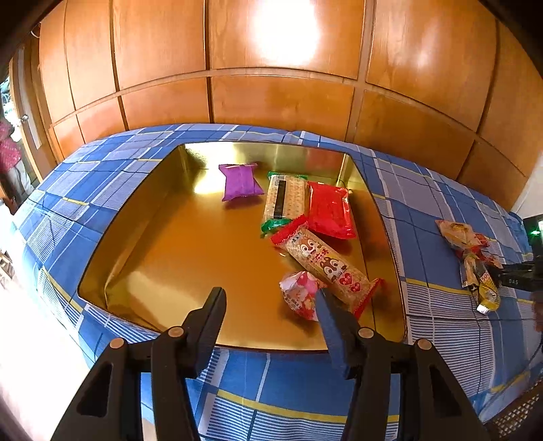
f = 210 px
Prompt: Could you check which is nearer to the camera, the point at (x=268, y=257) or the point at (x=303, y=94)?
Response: the point at (x=268, y=257)

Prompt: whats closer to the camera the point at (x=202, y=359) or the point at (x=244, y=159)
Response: the point at (x=202, y=359)

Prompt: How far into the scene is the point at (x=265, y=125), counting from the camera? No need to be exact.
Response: about 503 millimetres

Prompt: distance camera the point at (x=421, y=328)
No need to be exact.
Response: about 162 millimetres

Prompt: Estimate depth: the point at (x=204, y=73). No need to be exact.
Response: about 413 millimetres

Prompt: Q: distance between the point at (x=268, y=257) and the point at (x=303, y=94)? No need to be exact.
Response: about 426 millimetres

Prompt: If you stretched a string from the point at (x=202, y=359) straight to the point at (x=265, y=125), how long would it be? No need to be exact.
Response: about 554 millimetres

